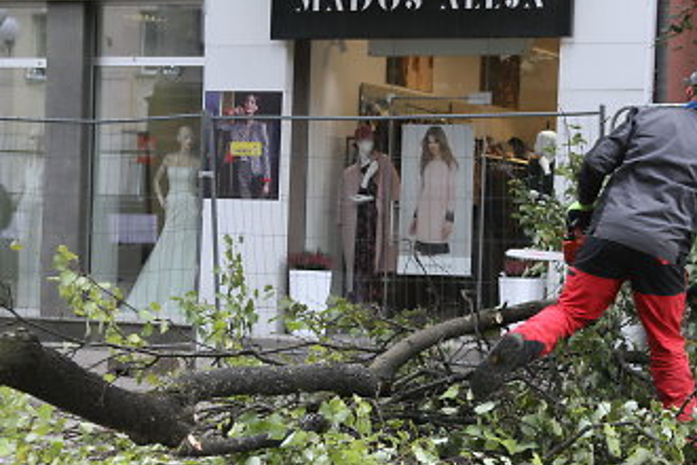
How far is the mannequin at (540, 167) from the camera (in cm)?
2114.1
